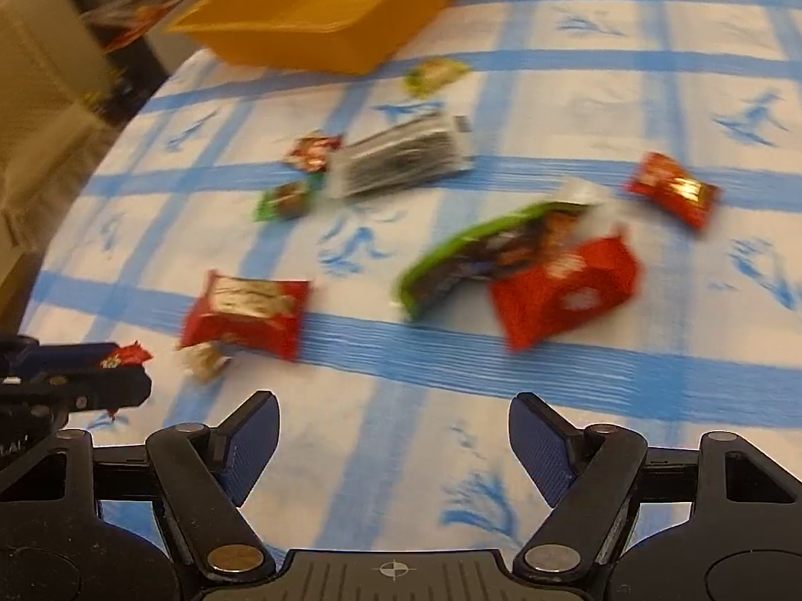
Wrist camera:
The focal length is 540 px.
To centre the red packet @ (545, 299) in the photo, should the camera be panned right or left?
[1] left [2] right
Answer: 2
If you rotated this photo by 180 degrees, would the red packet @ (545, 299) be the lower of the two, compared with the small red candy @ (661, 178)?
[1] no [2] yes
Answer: 1
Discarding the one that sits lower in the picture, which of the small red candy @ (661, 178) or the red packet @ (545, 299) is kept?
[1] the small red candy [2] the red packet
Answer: 1
